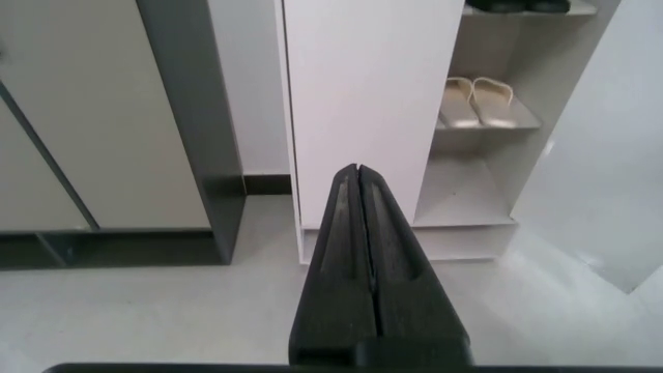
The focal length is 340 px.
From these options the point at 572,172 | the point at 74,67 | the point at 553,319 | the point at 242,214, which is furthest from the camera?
the point at 242,214

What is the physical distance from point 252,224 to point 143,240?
26.7 centimetres

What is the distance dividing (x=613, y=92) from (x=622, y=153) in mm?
101

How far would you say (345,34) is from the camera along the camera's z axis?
0.481 metres

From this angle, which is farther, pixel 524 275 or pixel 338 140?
pixel 524 275

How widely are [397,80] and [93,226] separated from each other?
26.97 inches

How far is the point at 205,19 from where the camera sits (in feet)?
2.229

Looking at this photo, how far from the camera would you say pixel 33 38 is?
1.543 feet

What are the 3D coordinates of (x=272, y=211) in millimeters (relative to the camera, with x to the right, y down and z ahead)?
(-165, 59, 964)

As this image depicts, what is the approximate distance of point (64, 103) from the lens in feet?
1.750

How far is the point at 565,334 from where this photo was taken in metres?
0.724

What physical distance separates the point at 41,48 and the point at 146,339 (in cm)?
55.3

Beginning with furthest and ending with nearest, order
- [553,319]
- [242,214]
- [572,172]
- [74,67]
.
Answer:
1. [242,214]
2. [553,319]
3. [572,172]
4. [74,67]

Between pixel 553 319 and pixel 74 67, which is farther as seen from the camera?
pixel 553 319

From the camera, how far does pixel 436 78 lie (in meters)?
0.530

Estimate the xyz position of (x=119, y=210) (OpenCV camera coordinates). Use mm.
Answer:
(-434, 41, 691)

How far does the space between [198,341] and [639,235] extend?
841mm

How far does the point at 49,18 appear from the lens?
45.4 centimetres

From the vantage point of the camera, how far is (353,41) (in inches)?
19.22

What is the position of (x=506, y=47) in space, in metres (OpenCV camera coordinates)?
(0.402, -0.330, 0.770)

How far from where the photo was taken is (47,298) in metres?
0.756

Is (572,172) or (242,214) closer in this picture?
(572,172)

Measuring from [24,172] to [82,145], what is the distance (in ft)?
0.464
